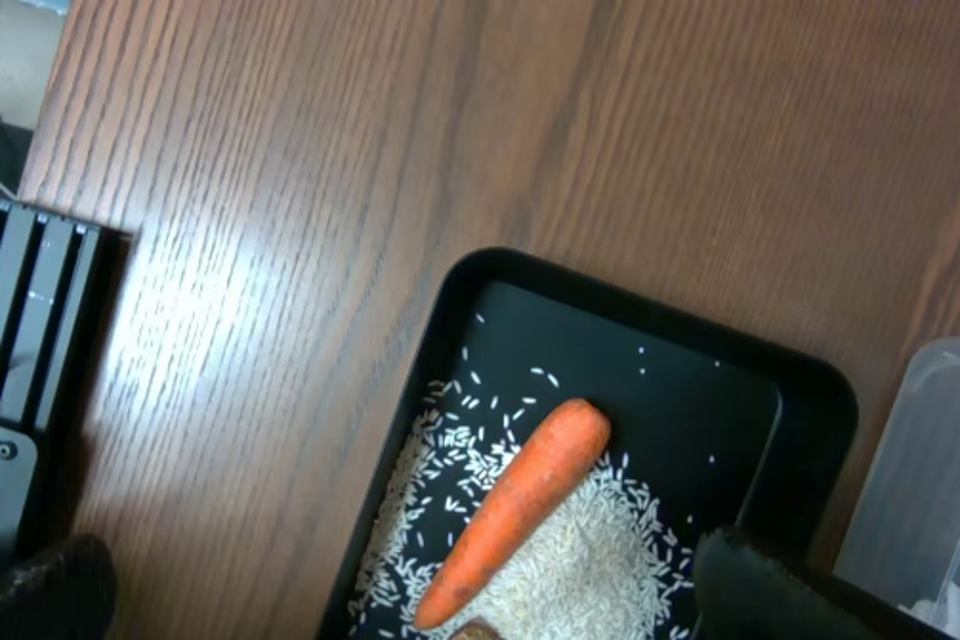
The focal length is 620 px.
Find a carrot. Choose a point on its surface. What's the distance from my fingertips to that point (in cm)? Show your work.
Where the fingertips would meet: pixel (399, 564), depth ≈ 9.5 cm
Carrot: pixel (546, 470), depth ≈ 28.0 cm
Ahead = object depth - fingertip depth = 28.0 - 9.5 = 18.5 cm
Right of the fingertips ≈ 6.5 cm
Down from the fingertips ≈ 2.3 cm
Total distance = √(ahead² + right² + down²) = √(18.5² + 6.5² + 2.3²) = 19.7 cm
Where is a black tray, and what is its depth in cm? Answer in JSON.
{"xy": [733, 411], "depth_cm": 29.8}
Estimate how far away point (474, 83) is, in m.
0.30
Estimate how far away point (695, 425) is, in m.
0.30
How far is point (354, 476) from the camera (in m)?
0.31
